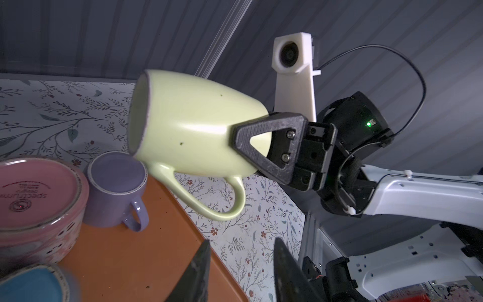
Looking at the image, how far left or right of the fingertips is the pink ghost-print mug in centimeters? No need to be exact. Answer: left by 20 centimetres
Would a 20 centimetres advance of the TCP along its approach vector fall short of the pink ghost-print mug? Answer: no
